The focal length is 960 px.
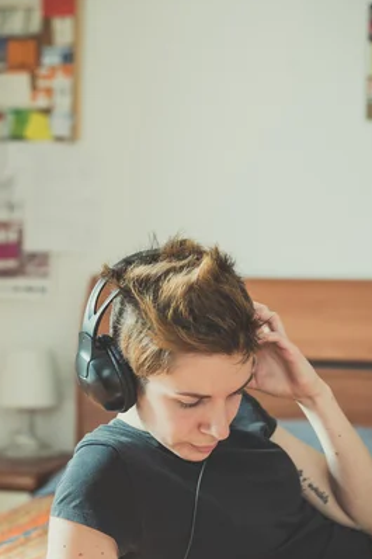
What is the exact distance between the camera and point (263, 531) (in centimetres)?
124

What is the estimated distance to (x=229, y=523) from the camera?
1.20 metres

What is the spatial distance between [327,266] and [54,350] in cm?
94

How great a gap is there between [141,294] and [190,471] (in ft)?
0.83

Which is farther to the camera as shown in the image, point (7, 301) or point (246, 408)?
point (7, 301)

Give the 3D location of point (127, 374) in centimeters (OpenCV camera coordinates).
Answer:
(-7, 11, 114)

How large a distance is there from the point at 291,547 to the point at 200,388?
12.3 inches

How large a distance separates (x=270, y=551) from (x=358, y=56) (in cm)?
206

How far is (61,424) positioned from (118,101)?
1.08m

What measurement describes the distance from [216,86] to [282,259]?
1.95ft

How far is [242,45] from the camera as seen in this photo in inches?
120

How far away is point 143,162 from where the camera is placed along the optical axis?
313 centimetres

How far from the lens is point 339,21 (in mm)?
2978

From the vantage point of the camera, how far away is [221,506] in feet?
3.95

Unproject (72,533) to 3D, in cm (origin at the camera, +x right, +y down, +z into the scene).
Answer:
(-13, 28, 106)

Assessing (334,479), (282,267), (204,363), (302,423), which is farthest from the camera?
(282,267)

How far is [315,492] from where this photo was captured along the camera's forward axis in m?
1.39

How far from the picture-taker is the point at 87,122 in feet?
10.4

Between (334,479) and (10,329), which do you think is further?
(10,329)

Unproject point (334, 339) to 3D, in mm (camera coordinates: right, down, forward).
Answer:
(443, 178, 2843)

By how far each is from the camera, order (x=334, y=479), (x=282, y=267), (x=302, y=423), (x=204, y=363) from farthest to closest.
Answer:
(x=282, y=267), (x=302, y=423), (x=334, y=479), (x=204, y=363)

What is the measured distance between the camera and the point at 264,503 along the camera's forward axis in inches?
49.8

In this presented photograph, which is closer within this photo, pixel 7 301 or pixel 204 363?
pixel 204 363
